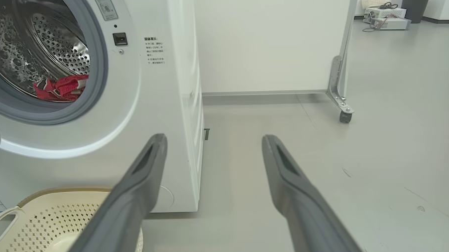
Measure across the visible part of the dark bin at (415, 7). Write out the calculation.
Real size ~ 30.3 cm
Endpoints: (401, 6), (425, 9)
Size in pixels = sqrt((425 - 401)**2 + (9 - 6)**2) = 24 px
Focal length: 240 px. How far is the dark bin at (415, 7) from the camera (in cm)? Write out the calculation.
Depth = focal length * real size / size in pixels = 240 * 30.3 / 24 = 303.0 cm
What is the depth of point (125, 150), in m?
0.525
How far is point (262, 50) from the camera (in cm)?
106.0
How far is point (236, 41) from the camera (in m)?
1.042
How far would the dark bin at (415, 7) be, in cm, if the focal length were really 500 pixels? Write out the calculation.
Depth = focal length * real size / size in pixels = 500 * 30.3 / 24 = 631.2 cm
